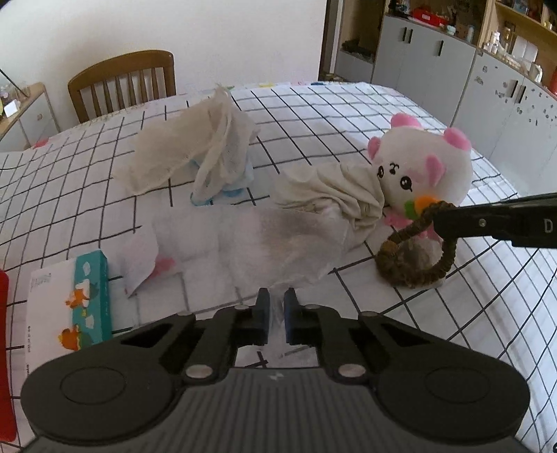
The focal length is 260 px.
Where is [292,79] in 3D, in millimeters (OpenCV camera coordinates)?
(86, -761, 1144)

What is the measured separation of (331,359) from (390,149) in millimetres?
215

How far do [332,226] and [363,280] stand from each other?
2.02 inches

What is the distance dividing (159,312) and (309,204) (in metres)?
0.141

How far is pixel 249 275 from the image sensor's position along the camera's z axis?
18.4cm

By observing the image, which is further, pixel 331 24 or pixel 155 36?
pixel 331 24

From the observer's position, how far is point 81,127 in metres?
0.349

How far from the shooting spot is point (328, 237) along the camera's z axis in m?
0.176

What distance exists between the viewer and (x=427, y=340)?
67mm

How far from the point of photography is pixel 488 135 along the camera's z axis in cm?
130.6

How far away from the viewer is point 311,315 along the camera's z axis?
0.104 m

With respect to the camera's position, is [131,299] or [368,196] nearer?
[131,299]

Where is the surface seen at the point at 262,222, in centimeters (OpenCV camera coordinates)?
(-1.0, -0.7, 19.2)

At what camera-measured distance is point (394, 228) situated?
230 millimetres

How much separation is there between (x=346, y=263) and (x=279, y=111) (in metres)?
0.272

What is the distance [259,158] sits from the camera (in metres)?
0.287

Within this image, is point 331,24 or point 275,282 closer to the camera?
point 275,282

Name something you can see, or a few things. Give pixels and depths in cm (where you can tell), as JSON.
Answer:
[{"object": "crumpled cream cloth", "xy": [341, 195], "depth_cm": 20.5}, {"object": "gauzy cloth", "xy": [195, 146], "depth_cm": 24.0}, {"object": "ring", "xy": [414, 254]}, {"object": "wooden chair", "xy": [122, 84], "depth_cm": 76.9}, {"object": "sheer white sheet", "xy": [251, 240], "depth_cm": 19.0}]
